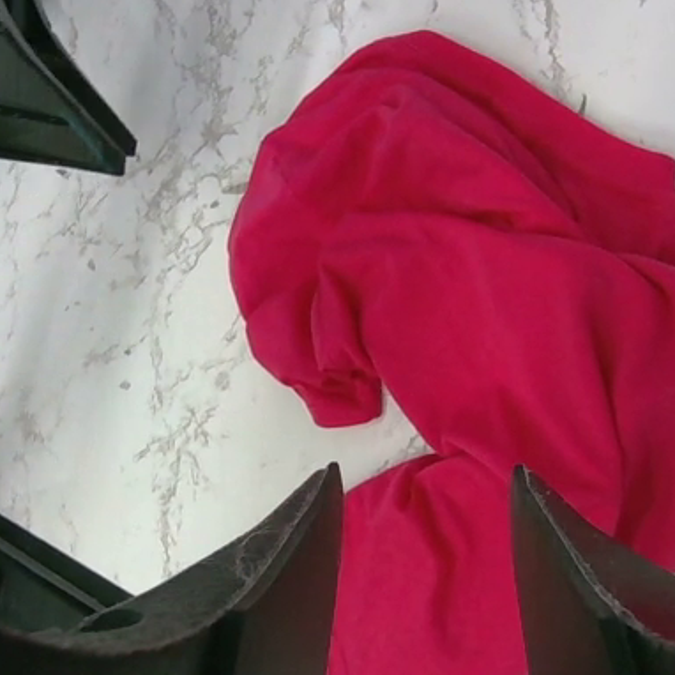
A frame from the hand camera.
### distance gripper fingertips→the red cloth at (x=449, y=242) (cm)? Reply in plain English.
The distance from the fingertips to the red cloth is 23.7 centimeters.

